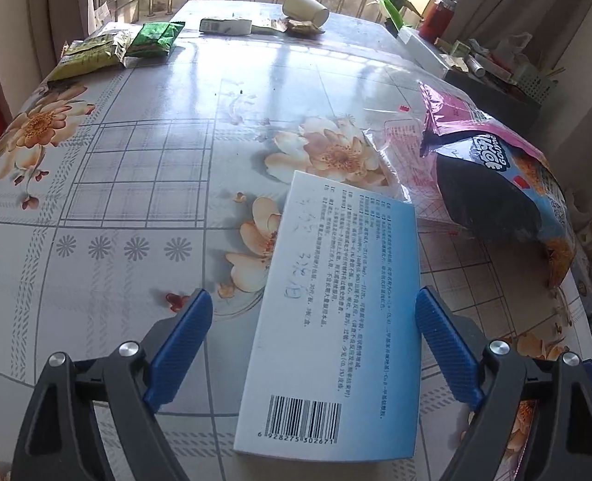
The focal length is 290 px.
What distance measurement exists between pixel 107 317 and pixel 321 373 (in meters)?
0.105

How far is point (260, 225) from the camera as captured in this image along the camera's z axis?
0.159 meters

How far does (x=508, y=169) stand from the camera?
0.436ft

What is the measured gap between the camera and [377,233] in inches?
5.18

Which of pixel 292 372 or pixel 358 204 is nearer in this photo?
pixel 292 372

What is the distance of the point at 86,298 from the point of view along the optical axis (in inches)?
4.58

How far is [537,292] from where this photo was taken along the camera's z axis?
174 millimetres

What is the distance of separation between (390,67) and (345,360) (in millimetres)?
375

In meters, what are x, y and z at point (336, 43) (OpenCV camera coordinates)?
(0.068, -0.355, 0.421)

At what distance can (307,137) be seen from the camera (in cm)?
20.5

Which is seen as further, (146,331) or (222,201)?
(222,201)

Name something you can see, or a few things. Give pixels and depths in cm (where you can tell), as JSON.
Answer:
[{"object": "small white box", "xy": [226, 25], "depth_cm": 31.6}, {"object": "blue-and-white medicine box", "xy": [337, 329], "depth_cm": 10.5}, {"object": "flowered tablecloth", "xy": [96, 181], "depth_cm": 15.0}, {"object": "paper cup", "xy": [305, 8], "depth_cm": 43.4}, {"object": "clear plastic bag", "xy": [387, 149]}, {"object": "big chip bag", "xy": [498, 181], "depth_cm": 13.2}]

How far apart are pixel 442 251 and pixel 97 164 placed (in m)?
0.245

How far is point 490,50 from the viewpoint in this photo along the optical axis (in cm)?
73.3

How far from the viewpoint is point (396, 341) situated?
106 mm

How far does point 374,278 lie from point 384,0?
143.3 cm

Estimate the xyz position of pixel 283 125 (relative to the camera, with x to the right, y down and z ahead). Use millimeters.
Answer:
(-11, -89, 207)

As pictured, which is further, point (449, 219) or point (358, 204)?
point (449, 219)
